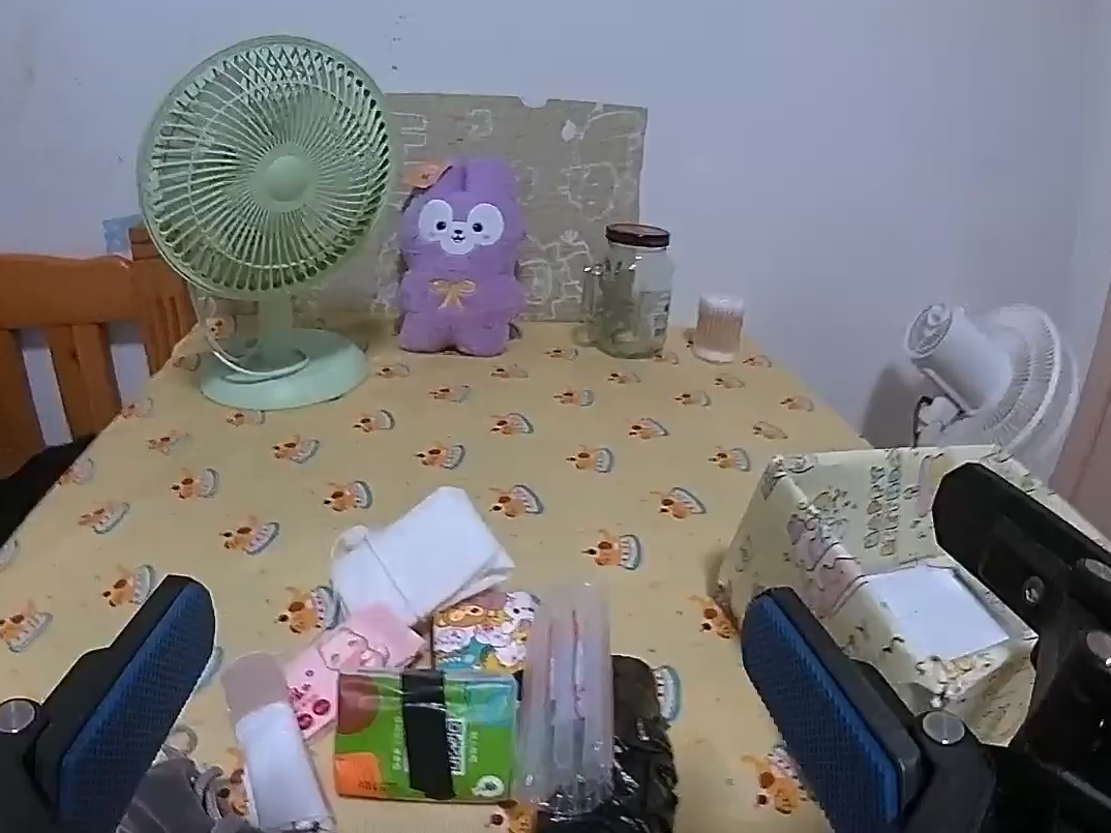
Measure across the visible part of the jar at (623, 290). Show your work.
True span ~ 9.7 cm
Edge pixels: (583, 290), (670, 290)
Apparent span = 670 - 583 = 87 px
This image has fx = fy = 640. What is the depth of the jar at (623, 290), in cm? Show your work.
Depth = focal length * true span / apparent span = 640 * 9.7 / 87 = 71.4 cm
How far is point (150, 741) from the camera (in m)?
0.08
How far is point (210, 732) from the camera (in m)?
0.25
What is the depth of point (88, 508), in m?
0.40
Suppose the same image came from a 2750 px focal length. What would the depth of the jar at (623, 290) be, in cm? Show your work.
Depth = focal length * true span / apparent span = 2750 * 9.7 / 87 = 306.6 cm
